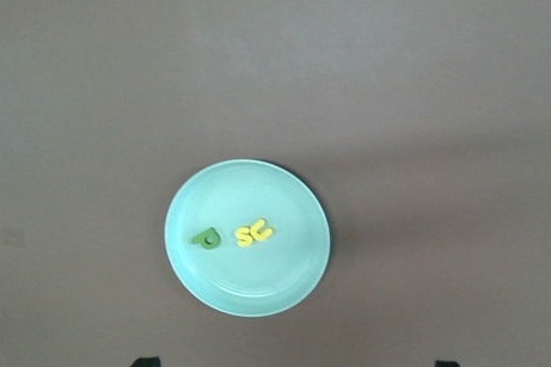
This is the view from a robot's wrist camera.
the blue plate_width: 0.199 m
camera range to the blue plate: 0.572 m
